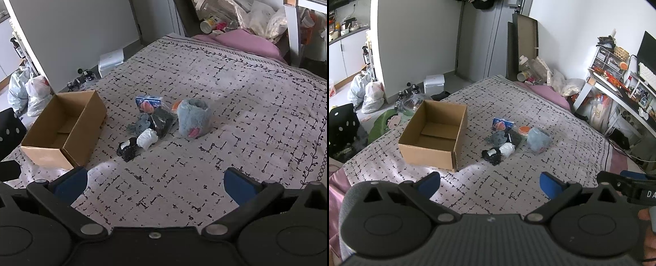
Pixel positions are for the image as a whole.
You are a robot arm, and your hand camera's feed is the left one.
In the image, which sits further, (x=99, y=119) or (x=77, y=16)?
(x=77, y=16)

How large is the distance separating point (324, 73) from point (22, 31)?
179.8 centimetres

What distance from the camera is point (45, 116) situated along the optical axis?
0.526m

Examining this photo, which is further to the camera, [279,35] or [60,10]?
[60,10]

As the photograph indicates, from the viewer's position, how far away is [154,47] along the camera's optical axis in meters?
0.777

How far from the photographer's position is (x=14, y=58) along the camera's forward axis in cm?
198.4

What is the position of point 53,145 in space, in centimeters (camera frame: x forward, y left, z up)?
(54.7, 31.2, -3.8)

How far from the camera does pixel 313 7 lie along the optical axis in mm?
397

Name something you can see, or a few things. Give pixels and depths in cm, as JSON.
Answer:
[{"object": "black dice cushion", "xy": [2, 133], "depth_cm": 107.5}, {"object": "blue-grey plush", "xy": [193, 118], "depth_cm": 41.8}]

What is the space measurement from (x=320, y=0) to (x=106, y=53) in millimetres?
1598

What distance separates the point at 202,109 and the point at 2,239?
0.407 m

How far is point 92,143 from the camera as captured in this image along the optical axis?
1.656 feet

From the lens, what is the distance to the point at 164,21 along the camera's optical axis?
147.9 centimetres

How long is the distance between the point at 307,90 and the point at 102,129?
0.569m

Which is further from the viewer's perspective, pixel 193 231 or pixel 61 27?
pixel 61 27

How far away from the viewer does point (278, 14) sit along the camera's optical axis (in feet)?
2.103

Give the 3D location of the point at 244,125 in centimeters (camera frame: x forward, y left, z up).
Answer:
(44.4, -17.8, 1.4)

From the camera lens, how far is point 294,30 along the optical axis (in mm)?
552
